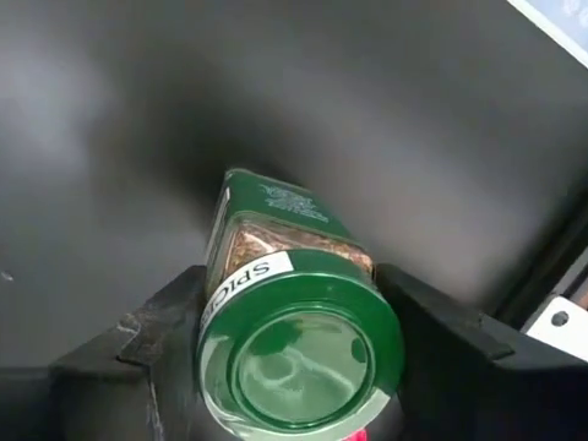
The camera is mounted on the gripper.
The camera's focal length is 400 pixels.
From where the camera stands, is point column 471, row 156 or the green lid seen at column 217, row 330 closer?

The green lid seen at column 217, row 330

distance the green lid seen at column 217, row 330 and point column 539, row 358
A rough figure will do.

5 centimetres

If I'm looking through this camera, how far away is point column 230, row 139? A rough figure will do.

17 centimetres

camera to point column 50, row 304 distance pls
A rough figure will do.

18 centimetres

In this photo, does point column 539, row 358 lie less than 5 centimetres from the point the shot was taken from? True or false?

False

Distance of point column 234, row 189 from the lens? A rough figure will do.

14 centimetres

